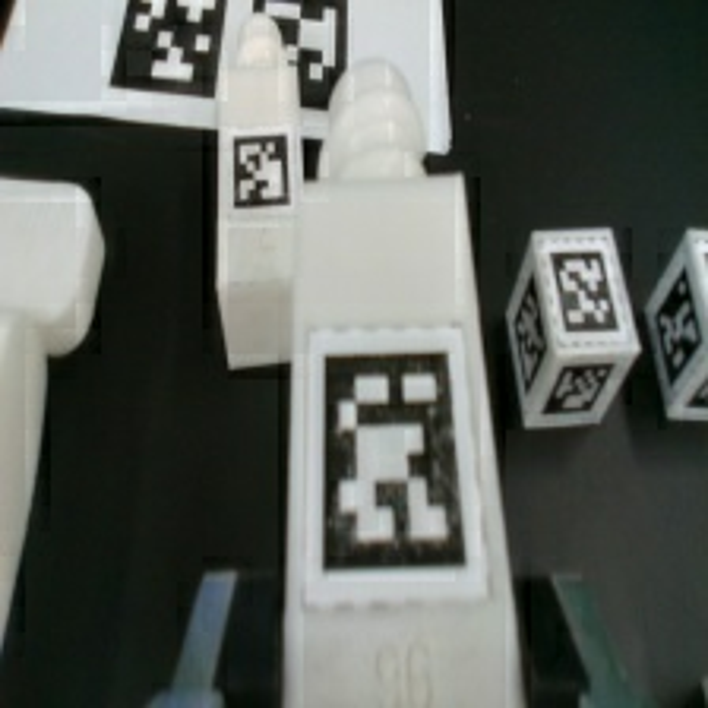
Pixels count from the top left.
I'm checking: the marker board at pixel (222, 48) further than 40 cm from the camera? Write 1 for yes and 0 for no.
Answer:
0
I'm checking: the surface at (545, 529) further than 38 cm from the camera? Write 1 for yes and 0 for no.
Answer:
0
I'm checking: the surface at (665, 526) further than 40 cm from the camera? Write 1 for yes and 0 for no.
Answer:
0
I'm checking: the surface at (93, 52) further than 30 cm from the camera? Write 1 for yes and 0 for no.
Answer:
0
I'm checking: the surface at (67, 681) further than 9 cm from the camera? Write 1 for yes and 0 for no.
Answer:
1
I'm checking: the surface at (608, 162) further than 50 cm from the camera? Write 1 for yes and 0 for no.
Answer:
0
